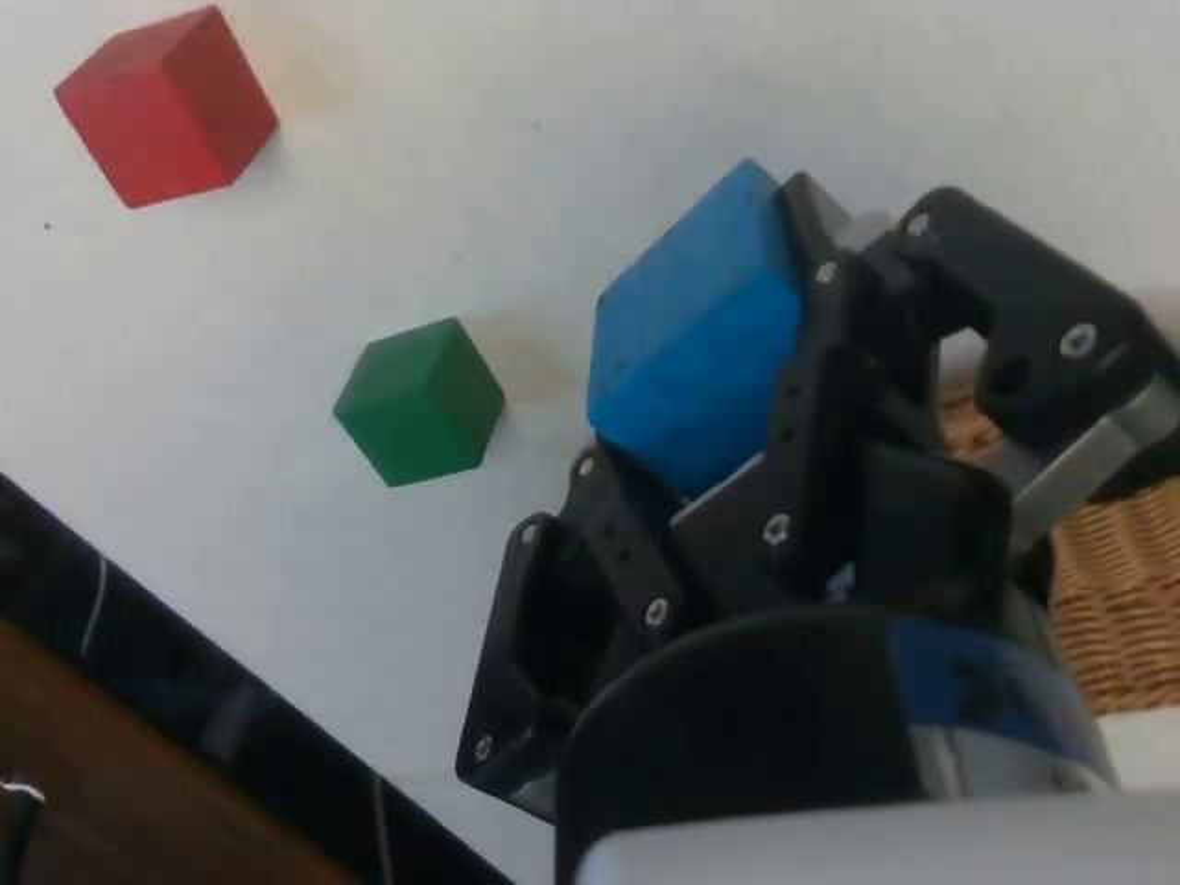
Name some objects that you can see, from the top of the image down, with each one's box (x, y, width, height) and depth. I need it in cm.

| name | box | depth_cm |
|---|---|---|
| red cube | [55, 7, 223, 201] | 39.5 |
| green cube | [334, 317, 171, 170] | 46.8 |
| wicker basket | [942, 389, 238, 326] | 51.7 |

